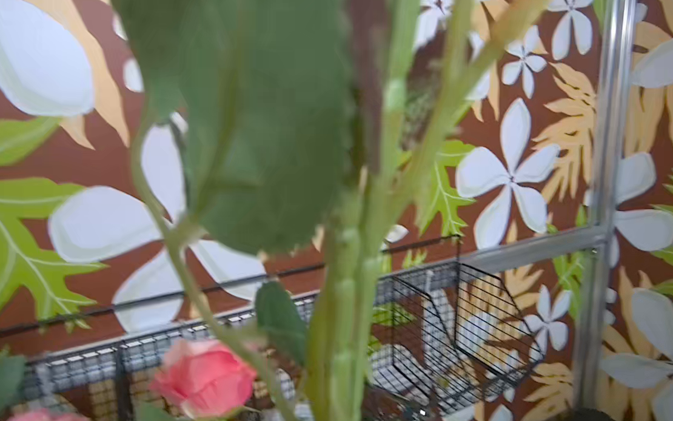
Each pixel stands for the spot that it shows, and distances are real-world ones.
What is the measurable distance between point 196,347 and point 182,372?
0.018 metres

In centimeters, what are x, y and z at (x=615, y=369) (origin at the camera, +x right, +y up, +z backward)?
(54.2, -29.1, -78.3)

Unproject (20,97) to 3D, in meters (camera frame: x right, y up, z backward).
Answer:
(-0.278, 0.092, -0.358)

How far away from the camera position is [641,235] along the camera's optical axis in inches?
28.18

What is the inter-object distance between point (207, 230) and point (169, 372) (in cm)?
23.8

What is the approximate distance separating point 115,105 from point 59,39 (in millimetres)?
65

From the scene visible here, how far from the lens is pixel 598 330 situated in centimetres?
79.5

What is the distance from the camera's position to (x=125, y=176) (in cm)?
40.4

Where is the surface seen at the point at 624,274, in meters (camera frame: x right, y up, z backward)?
(0.528, -0.112, -0.749)

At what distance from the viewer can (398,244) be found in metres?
0.568

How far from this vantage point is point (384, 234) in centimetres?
6.6

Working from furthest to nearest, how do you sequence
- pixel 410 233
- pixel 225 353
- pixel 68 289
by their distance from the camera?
pixel 410 233 → pixel 68 289 → pixel 225 353

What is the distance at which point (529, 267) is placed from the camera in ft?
2.338

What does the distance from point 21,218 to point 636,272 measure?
906mm

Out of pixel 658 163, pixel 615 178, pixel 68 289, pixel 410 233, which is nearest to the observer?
pixel 68 289

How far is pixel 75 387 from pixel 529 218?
26.57 inches

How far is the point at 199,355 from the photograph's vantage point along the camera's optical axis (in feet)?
0.880

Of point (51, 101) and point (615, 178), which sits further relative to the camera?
point (615, 178)

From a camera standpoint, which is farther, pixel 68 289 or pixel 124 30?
pixel 68 289

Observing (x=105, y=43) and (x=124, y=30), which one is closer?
(x=124, y=30)

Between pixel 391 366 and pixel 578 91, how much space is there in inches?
20.79

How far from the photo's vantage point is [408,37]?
0.190 ft

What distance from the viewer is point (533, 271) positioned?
28.25 inches
